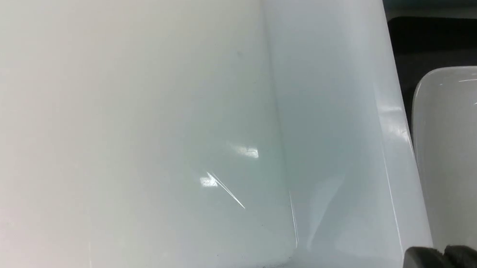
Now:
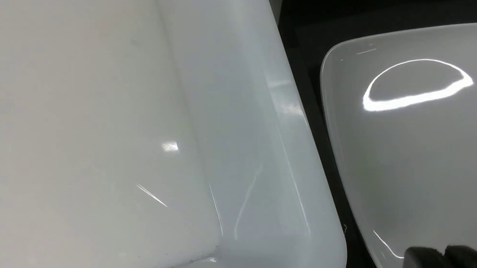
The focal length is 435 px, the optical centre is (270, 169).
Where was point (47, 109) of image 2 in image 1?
[151, 104]
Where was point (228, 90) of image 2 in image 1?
[330, 108]
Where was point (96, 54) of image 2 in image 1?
[201, 58]
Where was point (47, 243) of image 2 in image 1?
[137, 229]
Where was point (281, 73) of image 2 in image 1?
[392, 99]
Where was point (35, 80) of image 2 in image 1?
[145, 77]
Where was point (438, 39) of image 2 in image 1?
out of view
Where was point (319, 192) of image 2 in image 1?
[416, 221]
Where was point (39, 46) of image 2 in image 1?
[152, 46]
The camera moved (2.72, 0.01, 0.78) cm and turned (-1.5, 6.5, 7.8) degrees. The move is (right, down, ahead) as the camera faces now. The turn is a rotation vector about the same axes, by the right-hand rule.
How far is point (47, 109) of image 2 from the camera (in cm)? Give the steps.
Same point in image 1: (151, 104)
Lens distortion: small
With the camera's turn undone = (151, 104) rotated by (1.5, -6.5, -7.8) degrees = (87, 110)
Shift in x = 87 - 47 = 40 px
Pixels from centre = 87 - 270 = -183 px
Depth = (focal length · move right - pixels from centre · move ahead) / shift = (435 · 2.72 - (-183) · 0.78) / 40 = (1183.2 - (-142.74)) / 40 = 1325.94 / 40 = 33.1 cm
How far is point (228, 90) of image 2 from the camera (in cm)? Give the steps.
Same point in image 1: (330, 108)
Lens distortion: small
With the camera's turn undone = (330, 108) rotated by (1.5, -6.5, -7.8) degrees = (271, 93)
Shift in x = 271 - 228 = 43 px
Pixels from centre = 271 - 270 = 1 px
Depth = (focal length · move right - pixels from centre · move ahead) / shift = (435 · 2.72 - 1 · 0.78) / 43 = (1183.2 - 0.78) / 43 = 1182.42 / 43 = 27.5 cm
